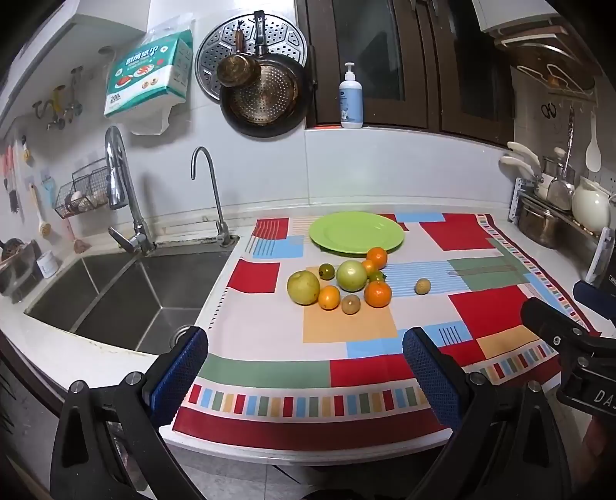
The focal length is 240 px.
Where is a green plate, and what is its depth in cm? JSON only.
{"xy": [343, 231], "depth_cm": 55.6}
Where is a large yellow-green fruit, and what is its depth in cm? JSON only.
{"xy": [302, 285], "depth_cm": 33.9}
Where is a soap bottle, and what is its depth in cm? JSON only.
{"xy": [351, 96], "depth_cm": 48.2}
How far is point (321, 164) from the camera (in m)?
0.58
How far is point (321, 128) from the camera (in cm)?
53.8
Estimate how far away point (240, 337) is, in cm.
30.5
